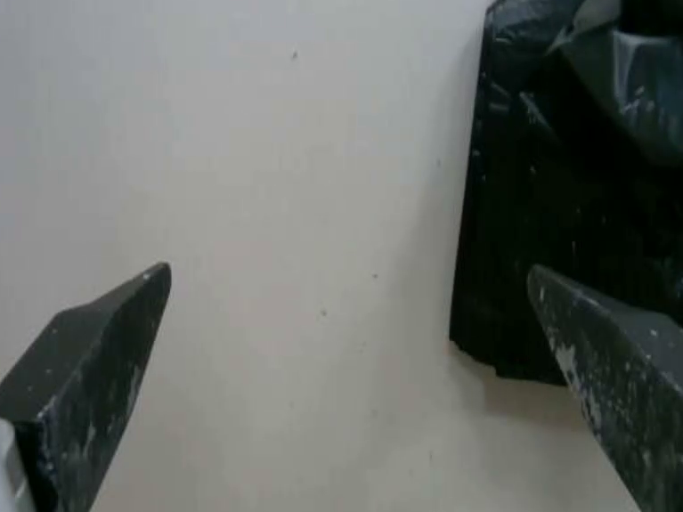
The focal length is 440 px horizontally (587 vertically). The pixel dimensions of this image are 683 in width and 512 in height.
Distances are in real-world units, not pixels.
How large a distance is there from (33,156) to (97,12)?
16.4 centimetres

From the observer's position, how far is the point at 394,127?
519mm

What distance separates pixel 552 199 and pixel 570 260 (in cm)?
5.0

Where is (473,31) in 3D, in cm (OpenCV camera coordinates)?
(14.8, -19.0, 50.6)

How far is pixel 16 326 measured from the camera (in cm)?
56.6

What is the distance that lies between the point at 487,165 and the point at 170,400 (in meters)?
0.453

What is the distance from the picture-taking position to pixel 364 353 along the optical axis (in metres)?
0.545

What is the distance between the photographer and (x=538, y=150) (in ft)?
1.488

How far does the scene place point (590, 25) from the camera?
0.431 metres

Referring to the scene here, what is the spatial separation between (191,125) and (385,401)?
35.4 cm

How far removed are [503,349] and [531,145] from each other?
6.58 inches

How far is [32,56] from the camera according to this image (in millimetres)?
531

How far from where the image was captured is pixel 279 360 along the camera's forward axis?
55.3cm

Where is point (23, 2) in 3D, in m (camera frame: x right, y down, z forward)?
(-0.400, -0.240, 0.525)

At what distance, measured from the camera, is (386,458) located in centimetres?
55.6

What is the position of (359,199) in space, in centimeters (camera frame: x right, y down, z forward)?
(2.0, -5.0, 52.8)

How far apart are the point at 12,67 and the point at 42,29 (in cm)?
5.5

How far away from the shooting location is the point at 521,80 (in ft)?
1.494
